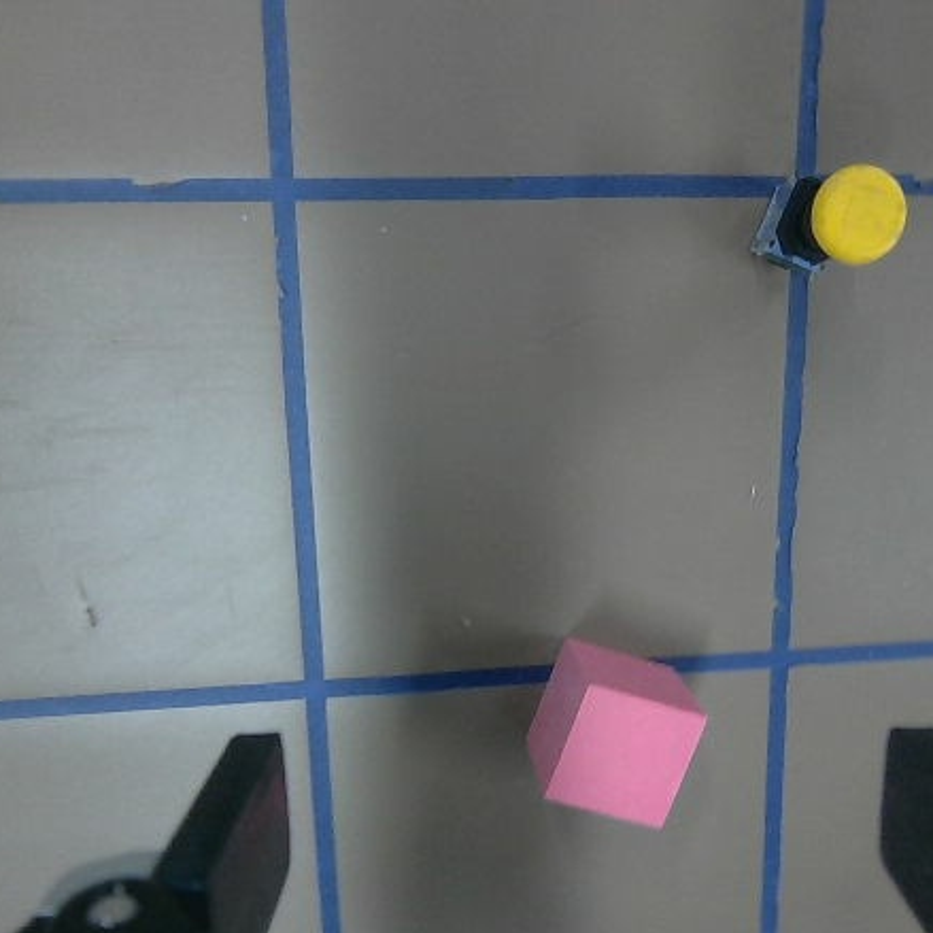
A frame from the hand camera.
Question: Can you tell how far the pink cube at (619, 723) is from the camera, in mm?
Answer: 442 mm

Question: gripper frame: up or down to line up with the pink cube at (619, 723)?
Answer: down

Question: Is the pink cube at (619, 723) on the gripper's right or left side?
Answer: right

